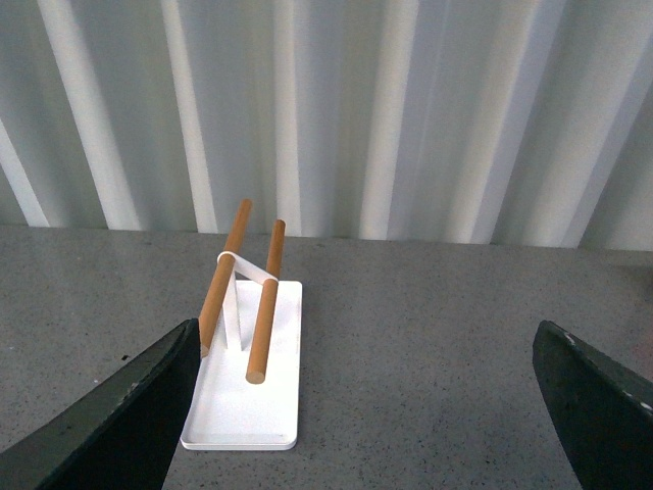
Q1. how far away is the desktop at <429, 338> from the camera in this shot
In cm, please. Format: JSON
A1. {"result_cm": 50.3}

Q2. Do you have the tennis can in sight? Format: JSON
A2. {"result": false}

